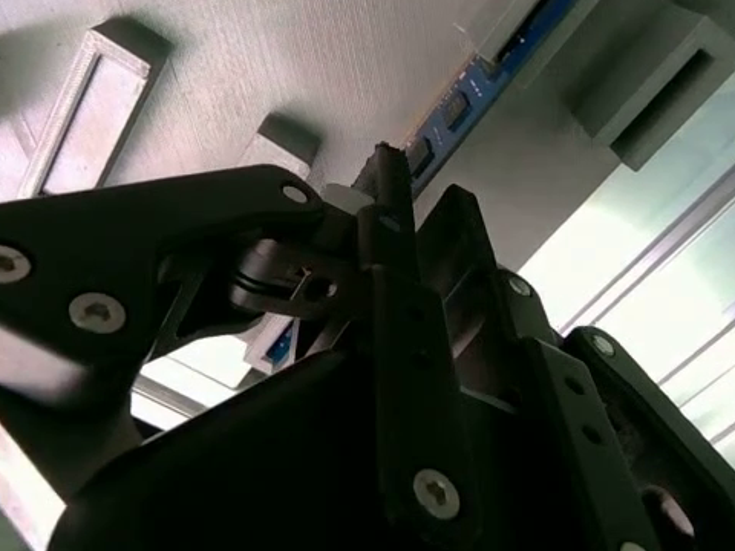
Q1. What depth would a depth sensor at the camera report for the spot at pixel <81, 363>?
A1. 0.07 m.

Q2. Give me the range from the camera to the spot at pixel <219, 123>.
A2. 0.17 m.

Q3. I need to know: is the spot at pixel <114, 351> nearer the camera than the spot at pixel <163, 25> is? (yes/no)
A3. Yes.

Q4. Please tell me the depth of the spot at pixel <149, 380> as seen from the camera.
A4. 0.23 m.

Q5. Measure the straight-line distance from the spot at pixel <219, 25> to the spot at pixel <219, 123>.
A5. 0.03 m.

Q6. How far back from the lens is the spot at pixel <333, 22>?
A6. 0.15 m.

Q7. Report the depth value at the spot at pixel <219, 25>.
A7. 0.15 m.

